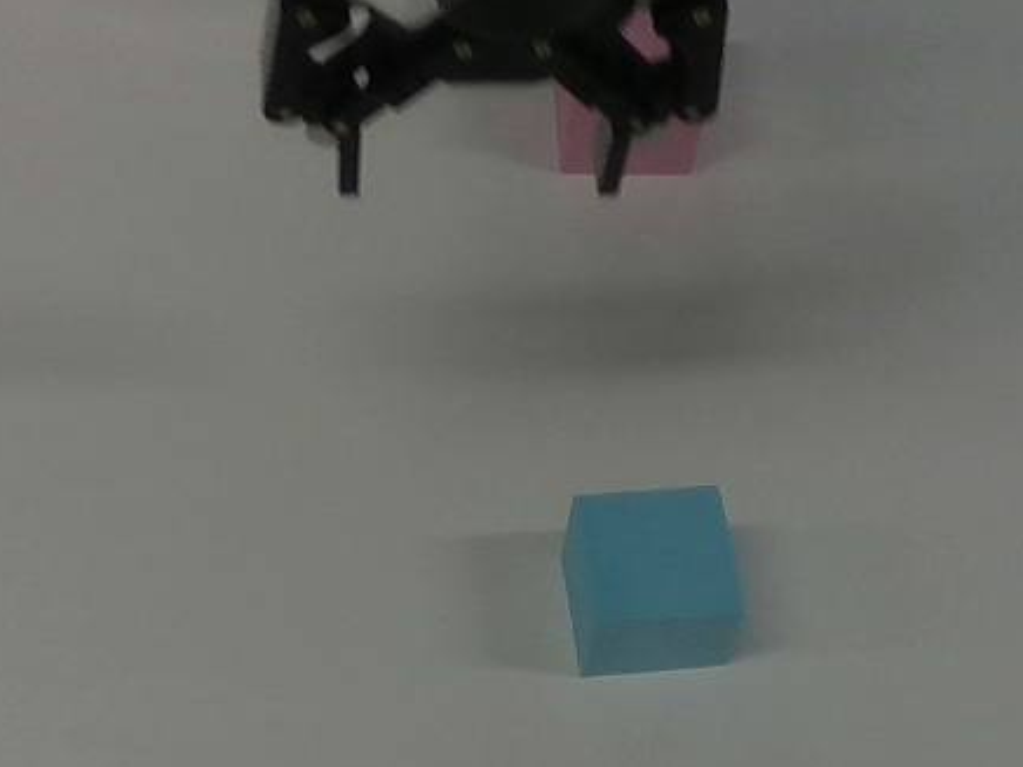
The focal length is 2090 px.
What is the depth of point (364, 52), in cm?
68.5
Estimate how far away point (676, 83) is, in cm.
68.6
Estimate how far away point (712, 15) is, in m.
0.654
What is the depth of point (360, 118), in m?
0.695
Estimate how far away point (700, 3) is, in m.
0.650
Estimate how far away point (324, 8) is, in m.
0.656
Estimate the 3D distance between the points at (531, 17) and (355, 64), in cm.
9.9
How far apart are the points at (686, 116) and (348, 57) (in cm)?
11.4
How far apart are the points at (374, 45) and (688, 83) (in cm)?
10.4
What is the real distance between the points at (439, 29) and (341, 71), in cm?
5.3
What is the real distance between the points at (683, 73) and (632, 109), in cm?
2.3
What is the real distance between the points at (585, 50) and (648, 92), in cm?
3.9
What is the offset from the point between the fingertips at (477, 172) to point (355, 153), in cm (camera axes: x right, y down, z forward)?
-4.3, -0.1, -3.0
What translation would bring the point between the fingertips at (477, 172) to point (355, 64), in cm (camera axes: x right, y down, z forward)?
-4.2, -2.8, -4.4
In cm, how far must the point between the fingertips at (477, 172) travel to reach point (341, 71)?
7.0
